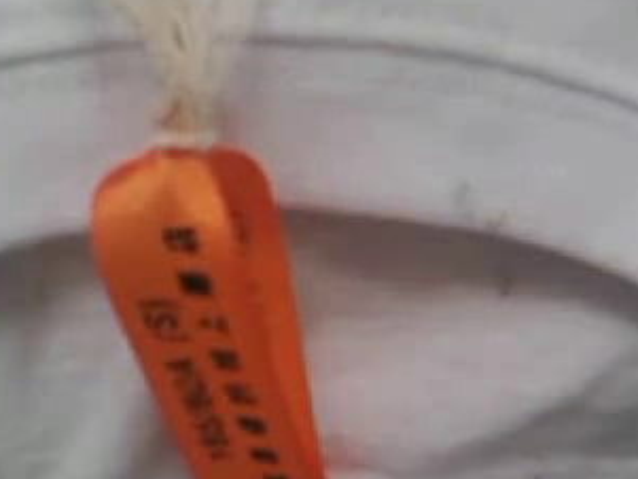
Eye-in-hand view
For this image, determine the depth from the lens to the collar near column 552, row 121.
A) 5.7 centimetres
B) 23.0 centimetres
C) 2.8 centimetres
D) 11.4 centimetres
D
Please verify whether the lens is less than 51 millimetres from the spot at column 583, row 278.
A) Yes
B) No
B
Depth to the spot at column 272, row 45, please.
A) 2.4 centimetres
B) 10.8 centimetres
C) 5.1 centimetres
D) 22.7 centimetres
B
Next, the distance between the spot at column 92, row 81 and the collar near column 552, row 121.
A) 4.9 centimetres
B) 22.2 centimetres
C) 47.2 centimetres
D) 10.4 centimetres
A
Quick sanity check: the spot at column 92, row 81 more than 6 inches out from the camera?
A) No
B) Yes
A
